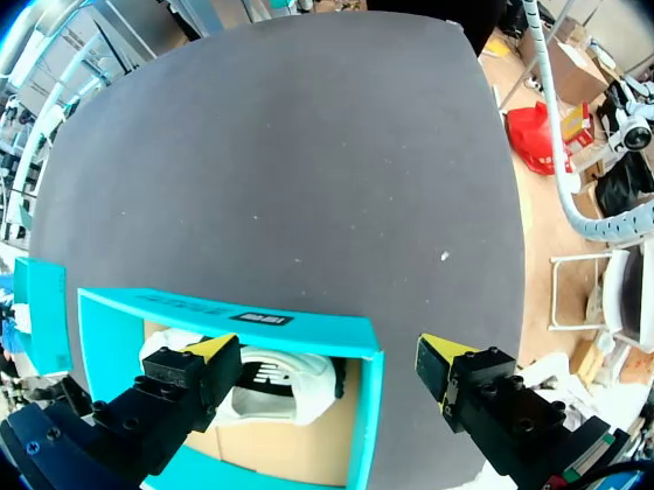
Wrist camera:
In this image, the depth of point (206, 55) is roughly 16 in.
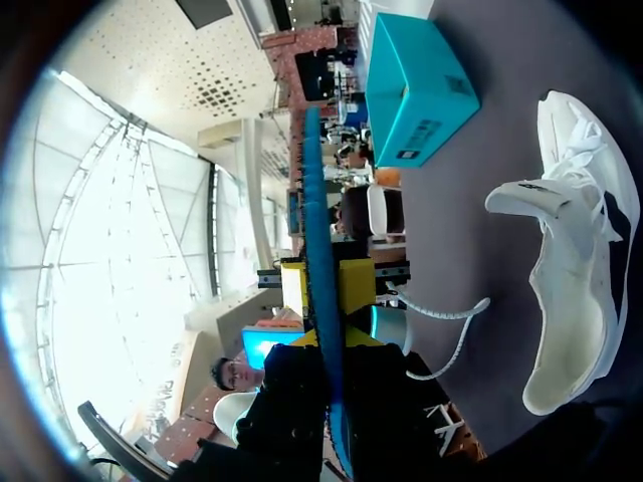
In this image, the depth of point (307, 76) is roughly 198 in.
